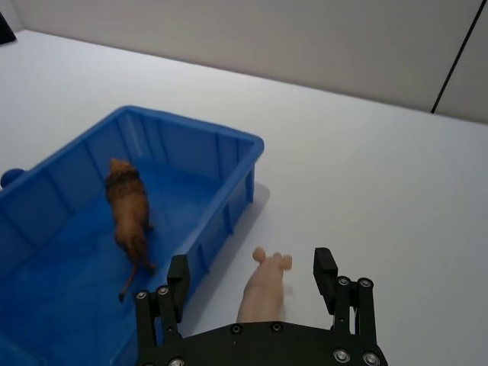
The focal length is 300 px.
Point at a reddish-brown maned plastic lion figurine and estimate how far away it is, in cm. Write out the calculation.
Pixel: (130, 206)
Endpoints: (121, 160), (137, 269)
Span in the image = √((137 − 121)² + (269 − 160)²) = 110 px
Actual span ≈ 9.7 cm
Distance = focal length × actual span / span in the image = 300 × 9.7 / 110 = 26.5 cm
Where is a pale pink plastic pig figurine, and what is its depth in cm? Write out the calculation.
Pixel: (263, 290)
Endpoints: (246, 284), (282, 293)
Span in the image = √((282 − 246)² + (293 − 284)²) = 37 px
Actual span ≈ 2.6 cm
Distance = focal length × actual span / span in the image = 300 × 2.6 / 37 = 21.1 cm
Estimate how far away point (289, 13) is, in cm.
46.0
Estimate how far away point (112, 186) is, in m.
0.264
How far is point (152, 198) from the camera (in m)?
0.335
